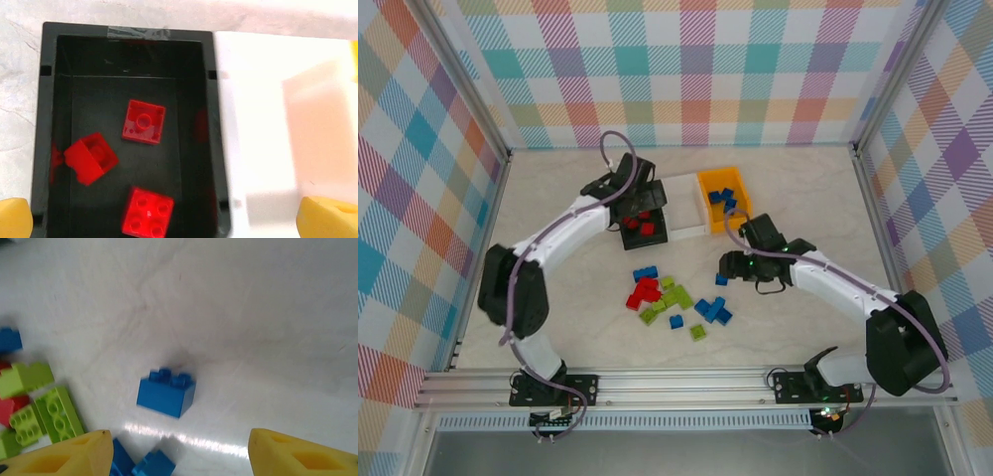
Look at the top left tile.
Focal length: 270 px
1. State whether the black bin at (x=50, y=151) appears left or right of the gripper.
left
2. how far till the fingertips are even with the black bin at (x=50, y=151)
approx. 66 mm
